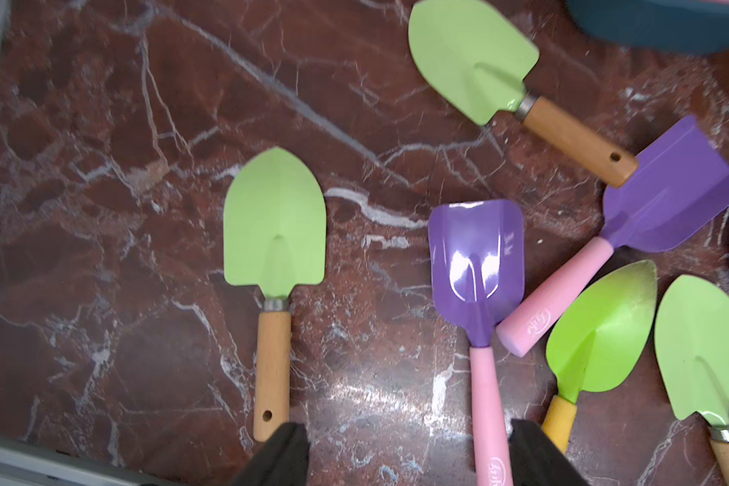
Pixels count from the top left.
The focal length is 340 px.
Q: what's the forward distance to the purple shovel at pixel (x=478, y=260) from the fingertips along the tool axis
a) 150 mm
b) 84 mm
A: a)
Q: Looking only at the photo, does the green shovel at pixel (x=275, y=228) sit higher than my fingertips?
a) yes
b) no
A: a)
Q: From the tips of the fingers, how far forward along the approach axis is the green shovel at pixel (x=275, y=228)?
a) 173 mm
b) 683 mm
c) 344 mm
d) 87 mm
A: a)
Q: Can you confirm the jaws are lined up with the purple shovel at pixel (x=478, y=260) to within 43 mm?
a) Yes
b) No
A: b)
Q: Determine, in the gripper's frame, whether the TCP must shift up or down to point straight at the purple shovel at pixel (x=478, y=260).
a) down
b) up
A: a)
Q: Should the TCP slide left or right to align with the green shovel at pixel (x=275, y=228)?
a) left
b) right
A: a)
